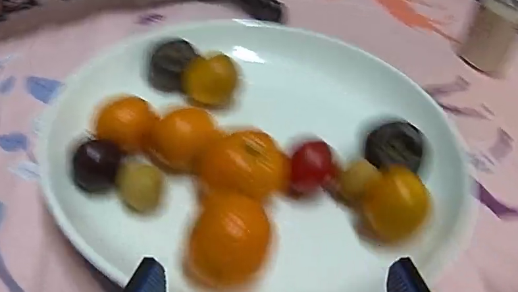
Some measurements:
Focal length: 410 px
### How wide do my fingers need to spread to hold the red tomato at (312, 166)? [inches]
1.0 in

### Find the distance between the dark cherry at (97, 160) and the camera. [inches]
7.5 in

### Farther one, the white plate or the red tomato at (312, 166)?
the white plate

